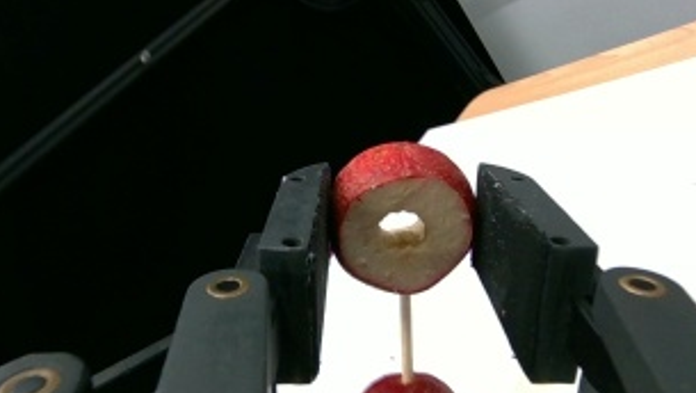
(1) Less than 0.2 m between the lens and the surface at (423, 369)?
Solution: no
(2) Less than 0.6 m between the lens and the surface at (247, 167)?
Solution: no
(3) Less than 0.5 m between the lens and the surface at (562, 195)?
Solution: yes
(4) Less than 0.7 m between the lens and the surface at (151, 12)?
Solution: no
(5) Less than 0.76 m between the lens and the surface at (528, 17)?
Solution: no
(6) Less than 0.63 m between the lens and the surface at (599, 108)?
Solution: yes
